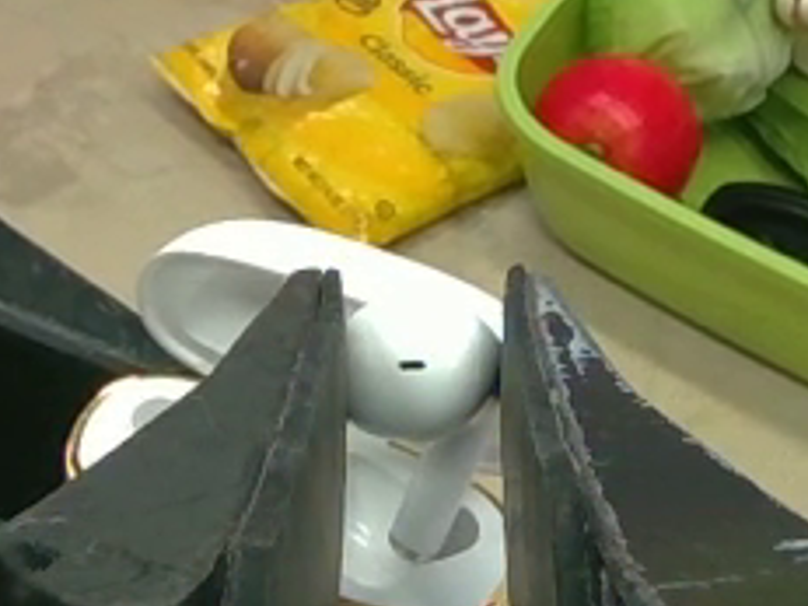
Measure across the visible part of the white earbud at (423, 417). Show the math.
Physical size ≈ 2.9 cm
Opposite edges: (423, 295), (423, 558)
Apparent size = 558 − 295 = 263 px
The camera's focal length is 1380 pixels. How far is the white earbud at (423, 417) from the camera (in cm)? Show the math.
Distance from the camera = focal length × physical size / apparent size = 1380 × 2.9 / 263 = 15.2 cm
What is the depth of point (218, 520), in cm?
8.2
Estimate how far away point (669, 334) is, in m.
0.603
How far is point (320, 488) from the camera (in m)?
0.117
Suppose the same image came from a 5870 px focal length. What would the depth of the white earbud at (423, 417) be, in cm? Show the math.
Distance from the camera = focal length × physical size / apparent size = 5870 × 2.9 / 263 = 64.7 cm
